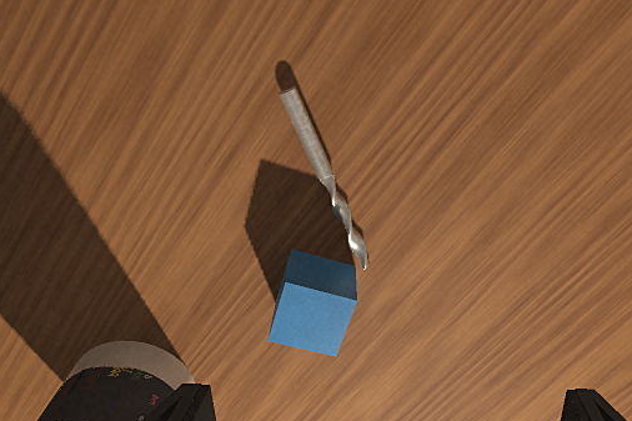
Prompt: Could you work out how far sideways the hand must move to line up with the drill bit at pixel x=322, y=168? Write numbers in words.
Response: Two centimetres left

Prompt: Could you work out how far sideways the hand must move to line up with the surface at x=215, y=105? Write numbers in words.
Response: Five centimetres left

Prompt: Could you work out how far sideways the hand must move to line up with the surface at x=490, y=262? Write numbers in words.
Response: Four centimetres right

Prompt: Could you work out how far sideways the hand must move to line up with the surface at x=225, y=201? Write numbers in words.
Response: Six centimetres left

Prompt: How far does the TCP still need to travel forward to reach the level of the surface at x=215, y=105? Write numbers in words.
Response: Eight centimetres

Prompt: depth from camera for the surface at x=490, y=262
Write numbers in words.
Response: Twenty centimetres

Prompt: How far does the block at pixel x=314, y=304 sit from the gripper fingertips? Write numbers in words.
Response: Six centimetres

